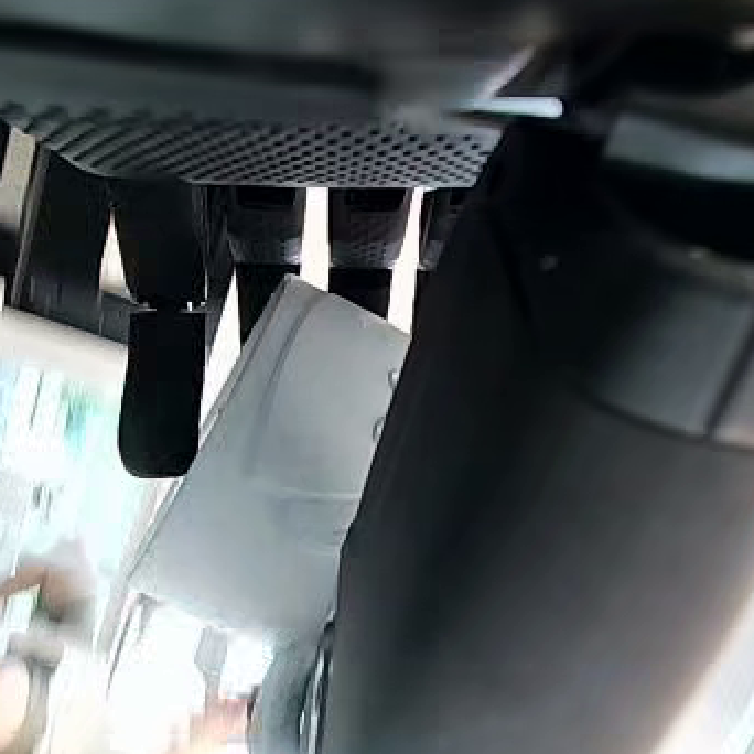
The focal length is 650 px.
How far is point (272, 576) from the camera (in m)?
0.11
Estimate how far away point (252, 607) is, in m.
0.11
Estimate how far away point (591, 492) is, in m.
0.05
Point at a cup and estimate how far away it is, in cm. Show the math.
Pixel: (274, 481)
Edge pixels: (214, 620), (354, 306)
Size in the image = sqrt((354 - 214)^2 + (620 - 306)^2) = 344 px
Physical size: about 5.9 cm
Distance = focal length * physical size / size in the image = 650 * 5.9 / 344 = 11.1 cm
